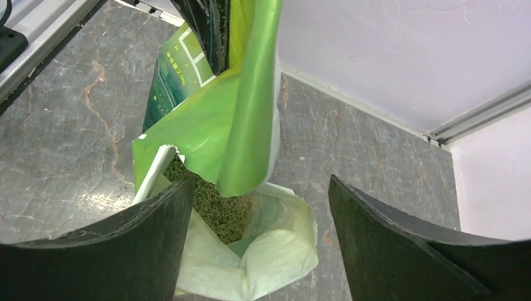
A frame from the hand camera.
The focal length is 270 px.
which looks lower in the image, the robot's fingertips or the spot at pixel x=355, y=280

the spot at pixel x=355, y=280

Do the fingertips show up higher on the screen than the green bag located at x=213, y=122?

no

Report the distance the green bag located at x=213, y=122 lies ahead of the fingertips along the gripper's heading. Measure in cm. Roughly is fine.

1 centimeter

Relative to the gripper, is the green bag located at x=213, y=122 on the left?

yes

